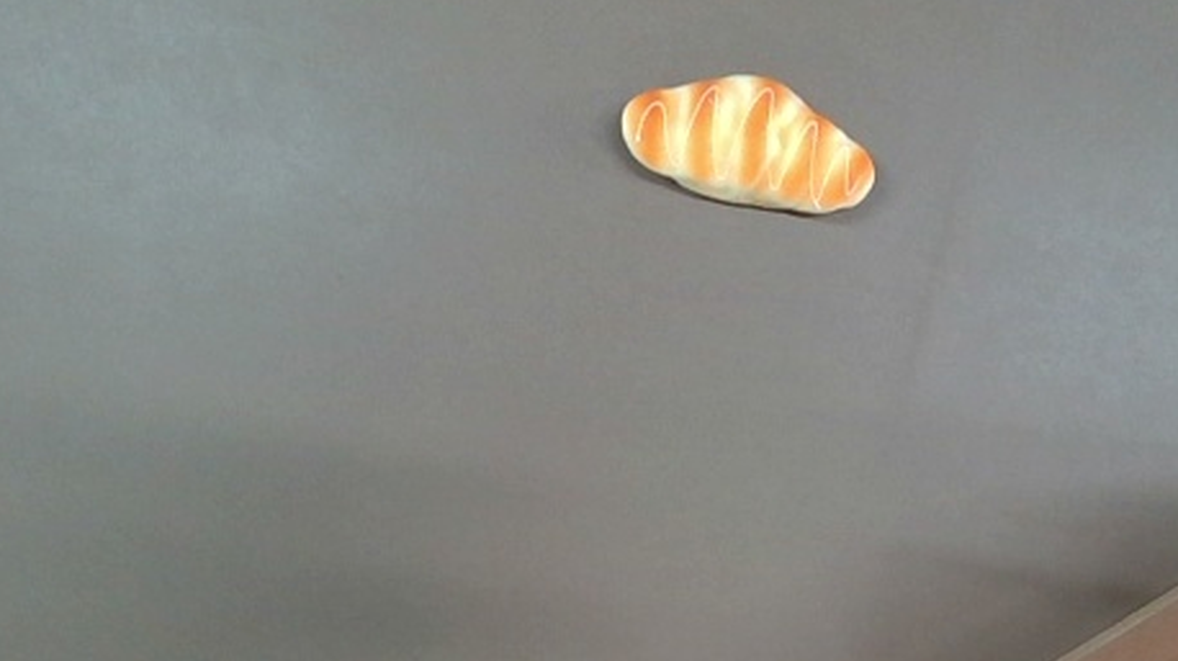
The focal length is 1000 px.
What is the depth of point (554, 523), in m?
0.56
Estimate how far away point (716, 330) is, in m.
0.55
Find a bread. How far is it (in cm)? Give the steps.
Location: (736, 137)
Endpoints: (624, 122), (869, 157)
Size in pixels = √((869 − 624)² + (157 − 122)²) = 247 px
Real size ≈ 12.9 cm
Distance = focal length × real size / size in pixels = 1000 × 12.9 / 247 = 52.2 cm
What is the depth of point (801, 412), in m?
0.55
